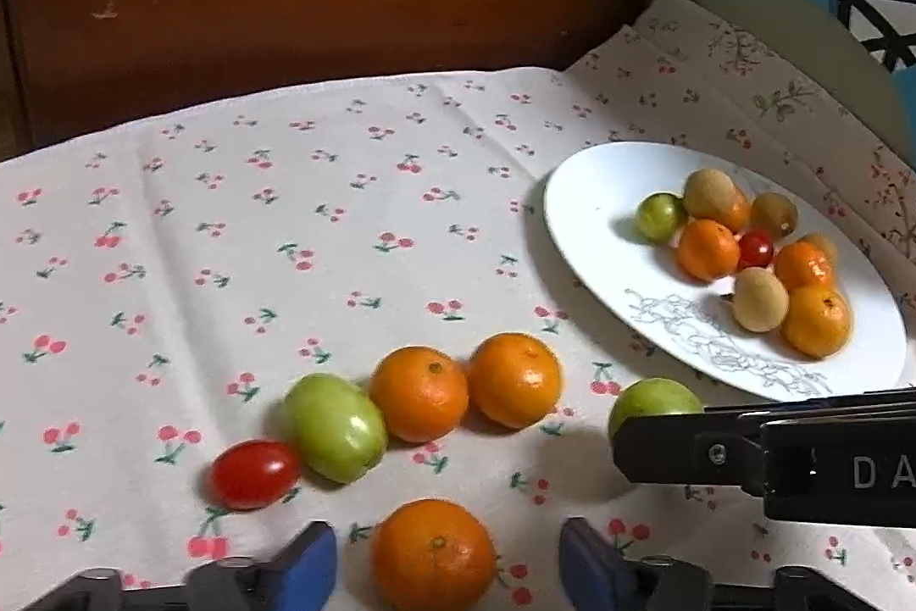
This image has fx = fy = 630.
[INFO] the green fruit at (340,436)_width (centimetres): 3
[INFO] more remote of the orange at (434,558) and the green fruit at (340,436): green fruit
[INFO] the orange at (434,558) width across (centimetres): 3
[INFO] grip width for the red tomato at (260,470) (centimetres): 2
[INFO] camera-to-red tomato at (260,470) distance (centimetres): 17
